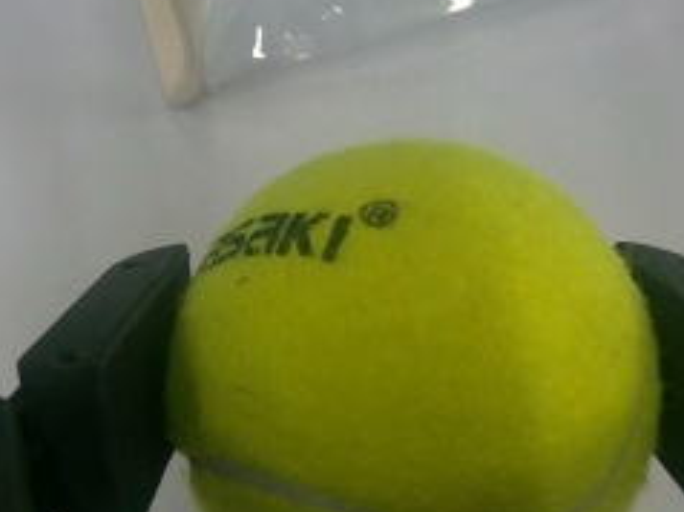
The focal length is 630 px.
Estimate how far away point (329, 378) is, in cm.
6.9
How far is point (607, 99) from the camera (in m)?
0.186
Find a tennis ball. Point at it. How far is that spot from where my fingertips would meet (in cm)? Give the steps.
Where the fingertips would meet: pixel (404, 335), depth: about 11.2 cm
Tennis ball: pixel (412, 389), depth: about 6.7 cm
Ahead = object depth - fingertip depth = 6.7 - 11.2 = -4.5 cm
Right of the fingertips: about -0.3 cm
Down from the fingertips: about 0.3 cm
Total distance = sqrt(ahead^2 + right^2 + down^2) = sqrt((-4.5)^2 + (-0.3)^2 + 0.3^2) = 4.5 cm
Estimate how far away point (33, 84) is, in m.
0.199
